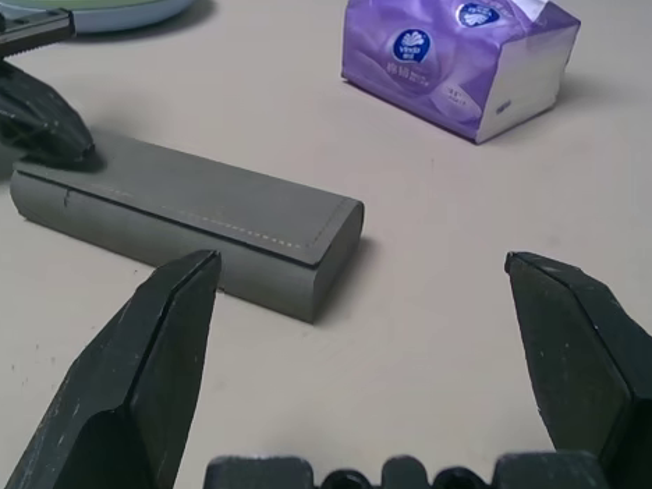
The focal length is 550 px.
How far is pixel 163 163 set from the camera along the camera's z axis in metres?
0.248

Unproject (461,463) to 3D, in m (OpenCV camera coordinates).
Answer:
(0.041, 0.066, 0.171)

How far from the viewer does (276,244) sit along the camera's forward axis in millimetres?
208

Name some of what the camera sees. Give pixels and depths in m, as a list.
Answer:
- blue plate [153,14]: 0.442 m
- case [273,273]: 0.210 m

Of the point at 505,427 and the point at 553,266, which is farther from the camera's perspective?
the point at 505,427

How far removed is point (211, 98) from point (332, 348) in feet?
0.722

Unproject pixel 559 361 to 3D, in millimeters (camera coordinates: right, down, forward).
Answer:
(42, 21, 101)

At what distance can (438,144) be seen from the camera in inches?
12.95

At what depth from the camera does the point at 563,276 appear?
10.7 cm

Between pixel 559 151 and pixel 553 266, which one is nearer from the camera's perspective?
pixel 553 266

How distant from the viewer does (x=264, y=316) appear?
21.2 centimetres

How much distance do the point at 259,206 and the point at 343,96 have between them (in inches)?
6.90

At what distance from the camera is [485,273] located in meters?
0.241

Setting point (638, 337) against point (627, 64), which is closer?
point (638, 337)

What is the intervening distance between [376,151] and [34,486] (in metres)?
0.274

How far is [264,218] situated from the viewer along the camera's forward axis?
0.218 metres

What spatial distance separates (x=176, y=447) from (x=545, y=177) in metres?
0.268

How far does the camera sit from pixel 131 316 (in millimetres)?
93
